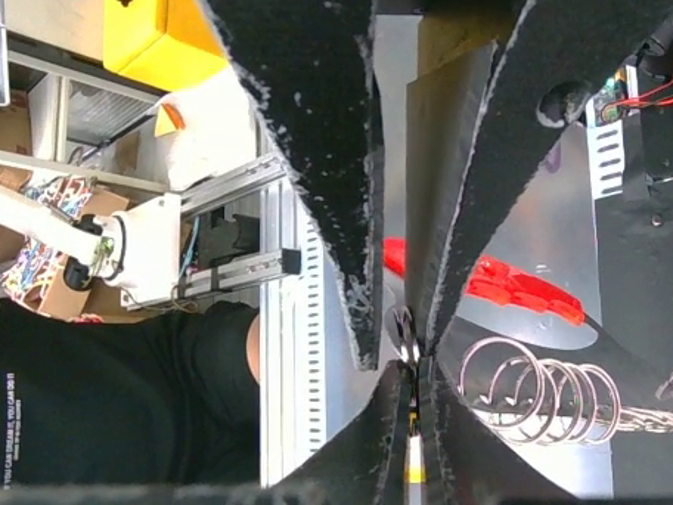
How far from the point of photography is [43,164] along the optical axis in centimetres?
238.5

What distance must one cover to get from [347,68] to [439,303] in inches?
2.35

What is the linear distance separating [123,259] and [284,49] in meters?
0.886

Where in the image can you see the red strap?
[505, 285]

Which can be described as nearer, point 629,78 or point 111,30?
point 629,78

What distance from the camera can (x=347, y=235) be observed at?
0.374ft

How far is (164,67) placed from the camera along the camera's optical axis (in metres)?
2.348

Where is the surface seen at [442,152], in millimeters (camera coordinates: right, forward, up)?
(18, 108, 17)

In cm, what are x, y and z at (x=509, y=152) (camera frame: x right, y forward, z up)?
(2.7, 9.8, 1.6)

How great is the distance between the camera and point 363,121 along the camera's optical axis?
0.303ft

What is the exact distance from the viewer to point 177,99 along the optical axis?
2.639 metres

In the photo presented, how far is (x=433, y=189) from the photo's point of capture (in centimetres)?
11.5

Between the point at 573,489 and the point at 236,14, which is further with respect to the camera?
the point at 573,489

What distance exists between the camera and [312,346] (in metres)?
0.728

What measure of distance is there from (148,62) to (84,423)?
1.625m

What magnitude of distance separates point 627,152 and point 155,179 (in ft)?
8.025

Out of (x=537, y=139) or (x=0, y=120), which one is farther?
(x=0, y=120)

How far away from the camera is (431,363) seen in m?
0.134
